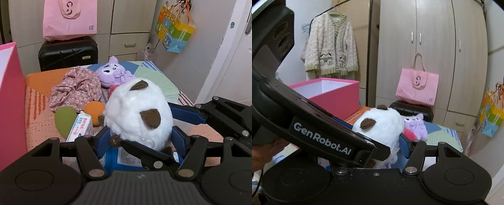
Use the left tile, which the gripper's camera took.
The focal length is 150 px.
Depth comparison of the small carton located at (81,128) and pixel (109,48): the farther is pixel (109,48).
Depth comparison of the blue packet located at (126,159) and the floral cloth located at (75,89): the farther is the floral cloth.
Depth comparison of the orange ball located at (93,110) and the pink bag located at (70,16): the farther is the pink bag.
